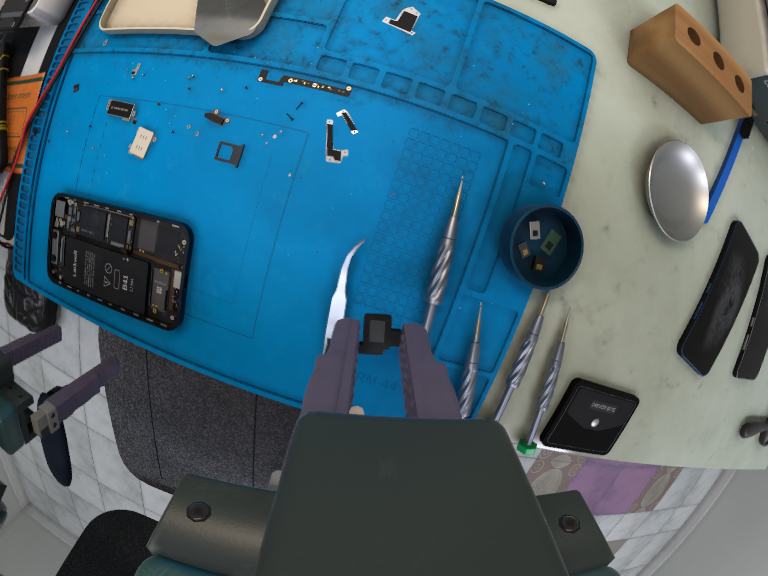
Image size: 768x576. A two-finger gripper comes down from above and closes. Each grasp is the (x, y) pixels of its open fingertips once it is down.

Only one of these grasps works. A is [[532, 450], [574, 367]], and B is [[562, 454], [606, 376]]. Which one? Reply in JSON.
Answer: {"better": "B", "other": "slips"}

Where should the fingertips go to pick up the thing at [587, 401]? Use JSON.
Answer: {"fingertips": [[567, 455], [611, 377]]}

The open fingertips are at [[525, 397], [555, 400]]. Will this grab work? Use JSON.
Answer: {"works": true}

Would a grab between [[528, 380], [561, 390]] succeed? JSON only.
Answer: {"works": true}

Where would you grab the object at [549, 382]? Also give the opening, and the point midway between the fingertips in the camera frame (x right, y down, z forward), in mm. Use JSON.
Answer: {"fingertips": [[526, 386], [562, 389]], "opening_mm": 33, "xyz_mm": [119, 74, 234]}

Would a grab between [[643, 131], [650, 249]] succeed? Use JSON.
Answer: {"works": false, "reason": "slips"}

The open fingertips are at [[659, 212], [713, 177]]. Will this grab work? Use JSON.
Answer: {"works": false, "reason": "slips"}

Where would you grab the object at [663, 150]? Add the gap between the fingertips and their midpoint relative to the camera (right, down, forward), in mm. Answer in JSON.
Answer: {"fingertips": [[667, 134], [674, 246]], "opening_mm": 90, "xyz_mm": [228, -77, 202]}

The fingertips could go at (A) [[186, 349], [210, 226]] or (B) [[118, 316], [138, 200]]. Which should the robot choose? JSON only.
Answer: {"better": "B", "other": "slips"}

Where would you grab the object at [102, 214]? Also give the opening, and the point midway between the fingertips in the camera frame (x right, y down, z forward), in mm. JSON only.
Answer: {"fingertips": [[105, 311], [116, 195]], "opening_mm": 90, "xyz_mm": [-204, -24, 202]}

